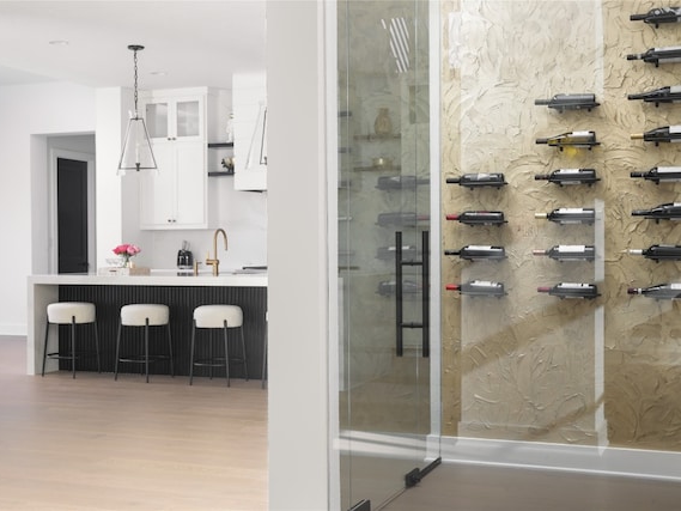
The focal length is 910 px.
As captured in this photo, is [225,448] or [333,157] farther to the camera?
[225,448]

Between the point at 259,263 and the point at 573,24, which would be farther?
the point at 259,263

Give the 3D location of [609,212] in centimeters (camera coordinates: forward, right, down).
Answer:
(339, 100, -16)

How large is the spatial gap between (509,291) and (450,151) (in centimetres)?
63

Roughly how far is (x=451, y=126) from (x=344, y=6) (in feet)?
2.11

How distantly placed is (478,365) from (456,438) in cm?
32

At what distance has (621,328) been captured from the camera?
3.38 meters

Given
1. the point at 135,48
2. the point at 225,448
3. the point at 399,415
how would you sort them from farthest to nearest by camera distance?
1. the point at 135,48
2. the point at 225,448
3. the point at 399,415

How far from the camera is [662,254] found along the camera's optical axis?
3337 mm

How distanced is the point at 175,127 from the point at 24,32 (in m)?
2.83

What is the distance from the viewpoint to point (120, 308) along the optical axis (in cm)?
832

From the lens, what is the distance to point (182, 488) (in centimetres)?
441

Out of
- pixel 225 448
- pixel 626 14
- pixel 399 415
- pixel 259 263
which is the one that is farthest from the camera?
pixel 259 263

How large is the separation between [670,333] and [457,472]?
100 centimetres

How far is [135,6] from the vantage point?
22.6 ft

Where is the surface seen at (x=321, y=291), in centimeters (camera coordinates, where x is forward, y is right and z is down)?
(365, -8, 14)

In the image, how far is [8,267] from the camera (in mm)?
11334

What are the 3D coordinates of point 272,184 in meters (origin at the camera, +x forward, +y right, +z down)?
(3.72, -0.28, -0.29)

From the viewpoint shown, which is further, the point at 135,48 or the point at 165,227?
the point at 165,227

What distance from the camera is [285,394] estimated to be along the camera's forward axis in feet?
12.2

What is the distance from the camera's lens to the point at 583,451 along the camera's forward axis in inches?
133

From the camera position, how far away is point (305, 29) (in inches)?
143

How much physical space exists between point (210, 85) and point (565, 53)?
7339mm
